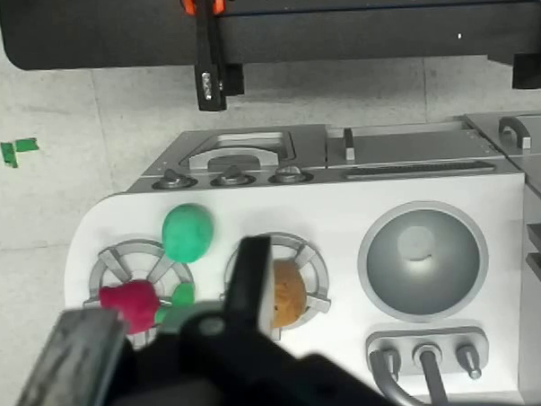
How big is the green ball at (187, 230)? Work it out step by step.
Physical size ≈ 6.8 cm
Endpoints: (187, 204), (187, 262)
Size in the image = 262 - 204 = 58 px
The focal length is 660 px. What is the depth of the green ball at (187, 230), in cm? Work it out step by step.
Distance from the camera = focal length × physical size / size in the image = 660 × 6.8 / 58 = 77.4 cm
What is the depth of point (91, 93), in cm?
124.1
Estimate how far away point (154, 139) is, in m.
1.264
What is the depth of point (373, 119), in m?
1.239
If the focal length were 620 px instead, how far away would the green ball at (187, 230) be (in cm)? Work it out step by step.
Distance from the camera = focal length × physical size / size in the image = 620 × 6.8 / 58 = 72.7 cm
